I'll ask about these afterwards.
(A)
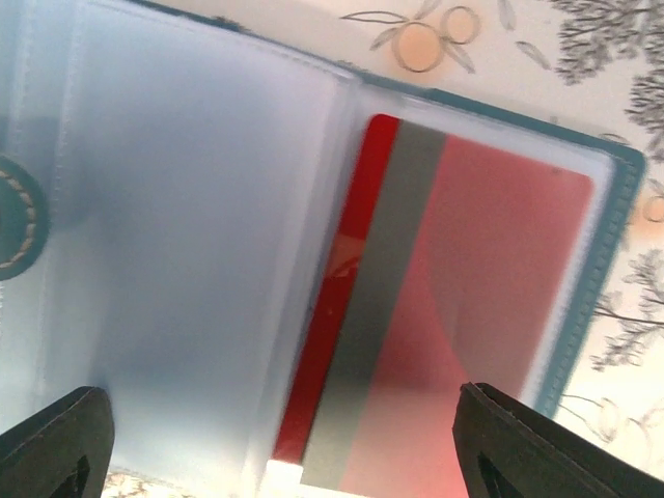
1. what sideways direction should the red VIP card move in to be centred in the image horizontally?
left
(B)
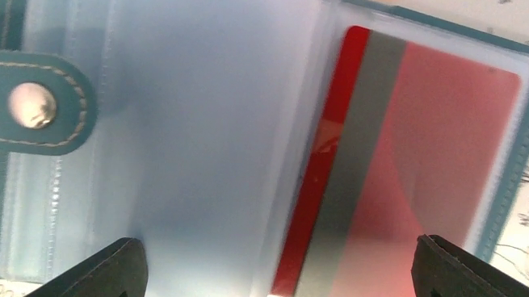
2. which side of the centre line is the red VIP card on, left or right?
right
